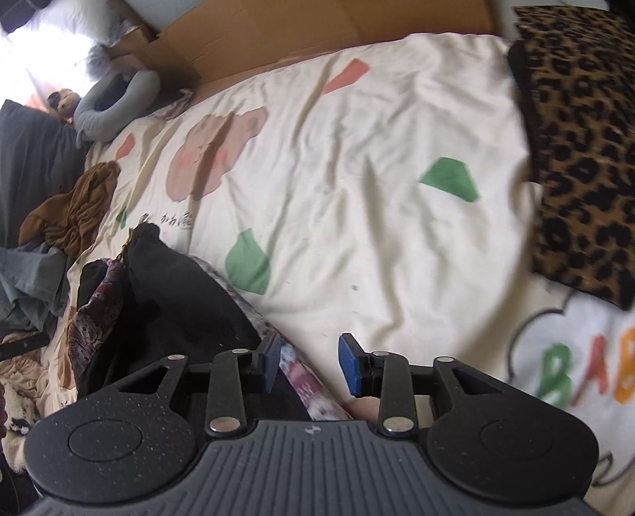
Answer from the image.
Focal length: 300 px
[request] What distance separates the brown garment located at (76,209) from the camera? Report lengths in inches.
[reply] around 20.5 in
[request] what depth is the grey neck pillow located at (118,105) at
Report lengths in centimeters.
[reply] around 55.6 cm
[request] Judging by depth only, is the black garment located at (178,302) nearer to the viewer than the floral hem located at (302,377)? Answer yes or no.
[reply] no
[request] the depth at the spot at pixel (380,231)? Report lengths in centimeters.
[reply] around 23.7 cm
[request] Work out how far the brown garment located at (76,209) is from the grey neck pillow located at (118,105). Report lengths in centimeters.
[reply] around 29.3 cm
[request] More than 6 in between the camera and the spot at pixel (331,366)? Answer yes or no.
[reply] yes
